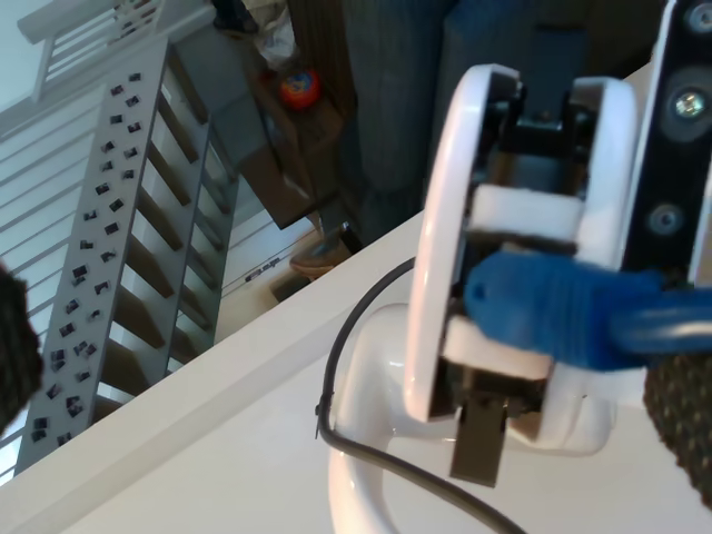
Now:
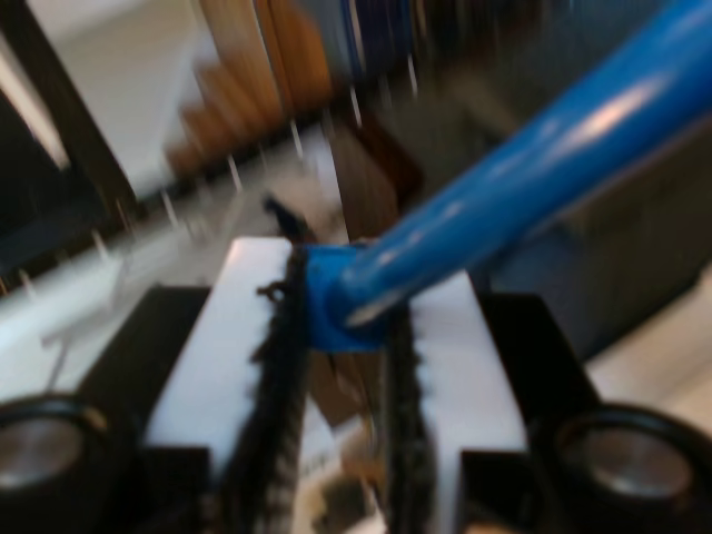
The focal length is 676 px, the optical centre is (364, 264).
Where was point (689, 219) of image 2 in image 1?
out of view
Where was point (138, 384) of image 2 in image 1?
on the gripper
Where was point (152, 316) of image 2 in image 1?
on the gripper
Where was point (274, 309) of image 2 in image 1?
moved
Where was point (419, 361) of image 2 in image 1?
moved
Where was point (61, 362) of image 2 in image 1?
out of view
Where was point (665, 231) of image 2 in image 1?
out of view
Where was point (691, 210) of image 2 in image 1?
out of view
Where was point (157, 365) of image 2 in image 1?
on the gripper
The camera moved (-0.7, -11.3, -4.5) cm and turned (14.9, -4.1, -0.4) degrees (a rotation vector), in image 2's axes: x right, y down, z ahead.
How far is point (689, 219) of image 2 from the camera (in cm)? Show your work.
Match in image 1: out of view, so can't triangulate
Estimated depth ≈ 143.1 cm
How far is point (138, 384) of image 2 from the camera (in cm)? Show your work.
Match in image 1: it moves with the camera, so can't triangulate
Estimated depth ≈ 7.2 cm
